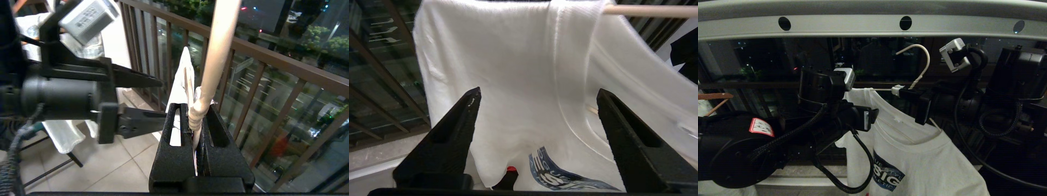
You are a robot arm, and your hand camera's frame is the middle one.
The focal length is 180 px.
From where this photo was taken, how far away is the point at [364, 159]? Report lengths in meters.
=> 0.97 m
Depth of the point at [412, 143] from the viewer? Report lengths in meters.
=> 1.04 m
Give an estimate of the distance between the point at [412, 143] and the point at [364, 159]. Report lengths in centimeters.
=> 25 cm
